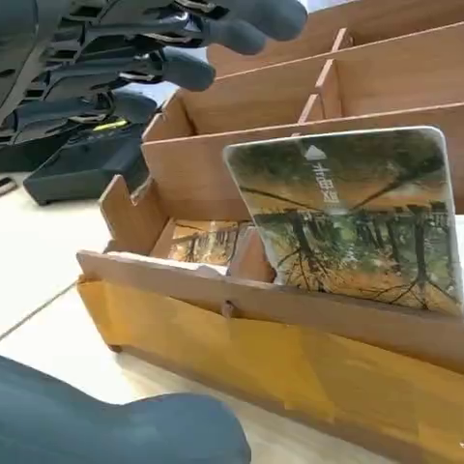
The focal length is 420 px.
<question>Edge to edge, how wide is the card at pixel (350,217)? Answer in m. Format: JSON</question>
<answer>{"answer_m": 0.053}</answer>
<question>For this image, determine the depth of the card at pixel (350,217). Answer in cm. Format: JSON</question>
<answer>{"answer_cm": 10.7}</answer>
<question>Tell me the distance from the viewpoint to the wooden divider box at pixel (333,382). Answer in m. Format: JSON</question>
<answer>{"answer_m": 0.147}</answer>
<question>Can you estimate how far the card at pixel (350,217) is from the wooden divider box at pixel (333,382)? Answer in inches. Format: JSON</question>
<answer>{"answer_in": 2.7}</answer>
